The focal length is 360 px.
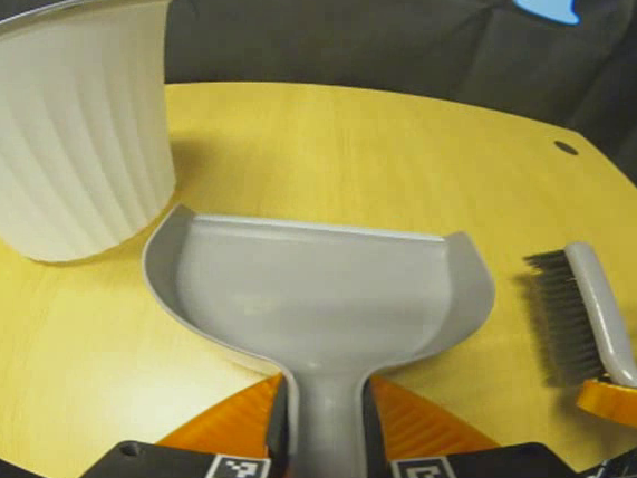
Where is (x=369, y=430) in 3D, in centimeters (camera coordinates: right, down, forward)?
(1.5, 6.5, 9.1)

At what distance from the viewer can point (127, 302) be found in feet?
0.59

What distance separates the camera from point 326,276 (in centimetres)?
19.1

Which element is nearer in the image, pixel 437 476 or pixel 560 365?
pixel 437 476

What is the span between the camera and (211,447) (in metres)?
0.08

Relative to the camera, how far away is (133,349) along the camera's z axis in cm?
16.0

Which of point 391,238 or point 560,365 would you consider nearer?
point 560,365

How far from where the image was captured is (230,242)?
0.20 metres

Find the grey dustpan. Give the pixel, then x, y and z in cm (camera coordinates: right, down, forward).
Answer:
(318, 293), at (0.0, 3.2, 18.3)

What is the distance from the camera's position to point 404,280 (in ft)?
0.64

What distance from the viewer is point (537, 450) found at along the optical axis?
0.201ft

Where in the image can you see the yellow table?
(334, 153)

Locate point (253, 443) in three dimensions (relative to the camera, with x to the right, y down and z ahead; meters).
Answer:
(-0.018, 0.063, 0.080)

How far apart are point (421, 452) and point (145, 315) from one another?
0.16 m

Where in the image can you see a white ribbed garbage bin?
[50,136]

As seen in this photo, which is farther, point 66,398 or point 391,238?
point 391,238

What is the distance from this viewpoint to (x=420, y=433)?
8.5cm

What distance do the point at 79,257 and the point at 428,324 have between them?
0.22 m

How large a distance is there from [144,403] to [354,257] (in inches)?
5.73

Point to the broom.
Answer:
[588, 315]

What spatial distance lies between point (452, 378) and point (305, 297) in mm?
92
